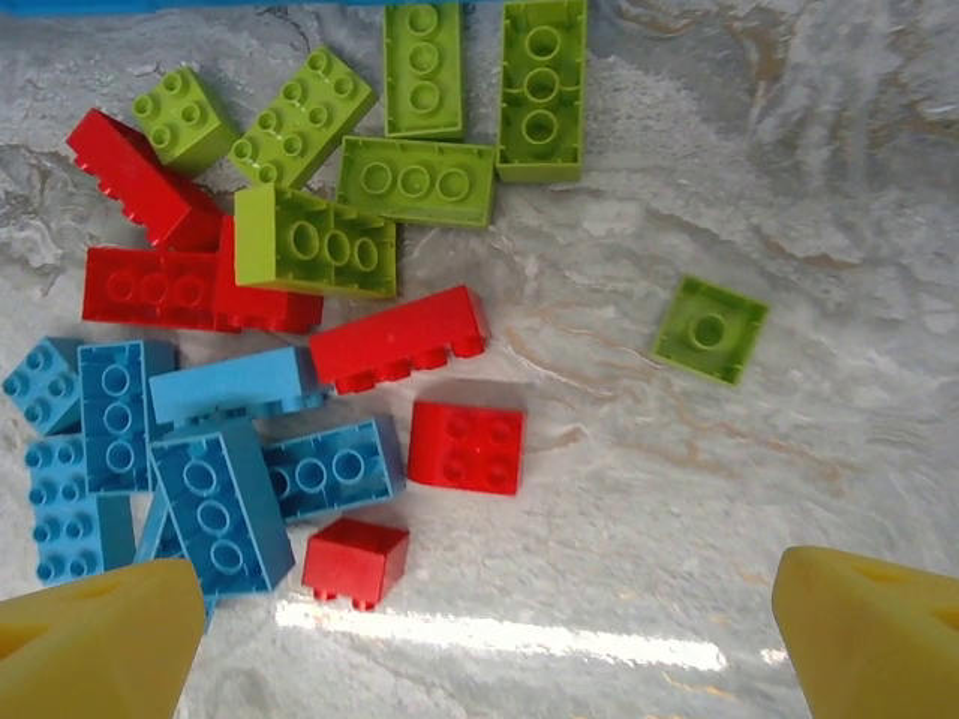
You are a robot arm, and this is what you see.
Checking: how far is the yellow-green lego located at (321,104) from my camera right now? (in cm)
24.5cm
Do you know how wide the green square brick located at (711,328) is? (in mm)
30mm
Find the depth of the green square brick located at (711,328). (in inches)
8.0in
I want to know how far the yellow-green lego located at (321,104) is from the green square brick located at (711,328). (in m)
0.181m
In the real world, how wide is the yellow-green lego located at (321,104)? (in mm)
34mm
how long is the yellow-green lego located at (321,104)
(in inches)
2.4in
